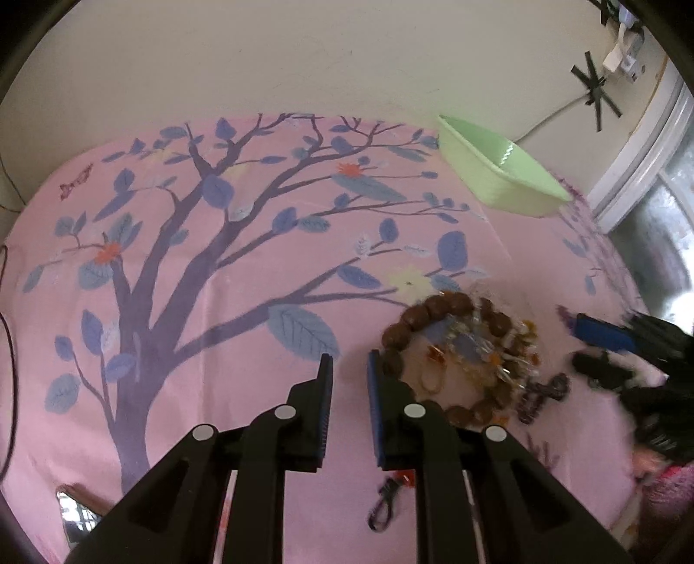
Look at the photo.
Prompt: How far away from the viewer does point (294,450) sit, in centimeters?
Response: around 6.8 cm

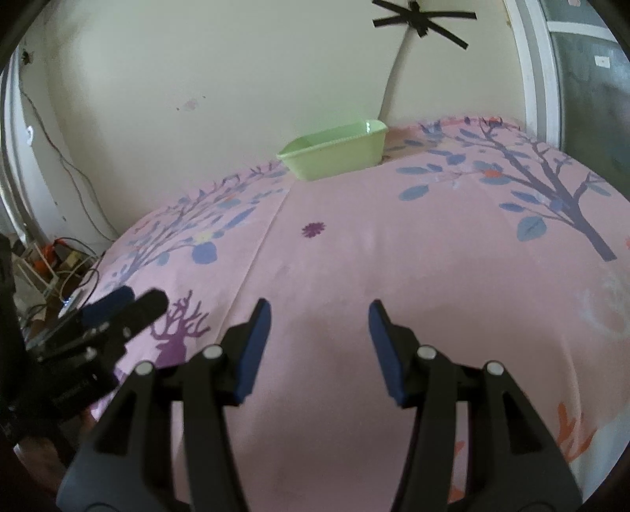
Prompt: How far away from the viewer does point (248,182) sit, in centimeters?
Response: around 48.7 cm

